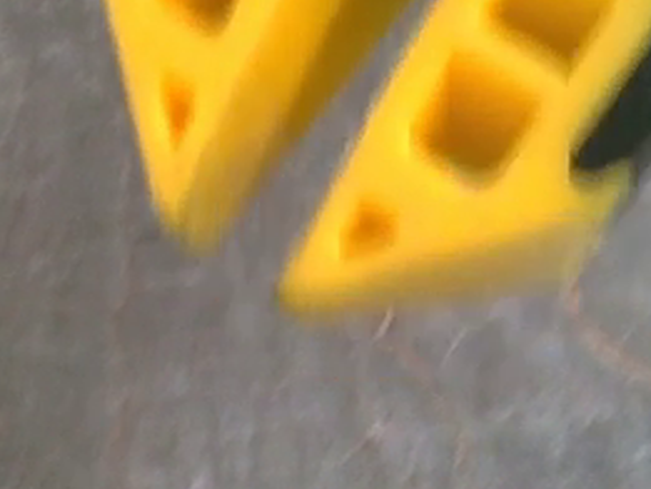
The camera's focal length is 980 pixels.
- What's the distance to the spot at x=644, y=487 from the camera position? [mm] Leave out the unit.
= 302
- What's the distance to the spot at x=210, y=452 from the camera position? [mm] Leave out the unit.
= 303
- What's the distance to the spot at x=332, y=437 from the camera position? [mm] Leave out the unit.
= 308
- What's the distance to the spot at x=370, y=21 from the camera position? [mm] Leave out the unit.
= 136
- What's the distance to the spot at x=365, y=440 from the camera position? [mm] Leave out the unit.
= 308
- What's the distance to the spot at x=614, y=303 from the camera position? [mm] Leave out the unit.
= 342
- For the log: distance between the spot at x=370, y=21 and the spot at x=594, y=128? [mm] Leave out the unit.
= 48
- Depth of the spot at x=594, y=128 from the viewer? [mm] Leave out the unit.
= 97
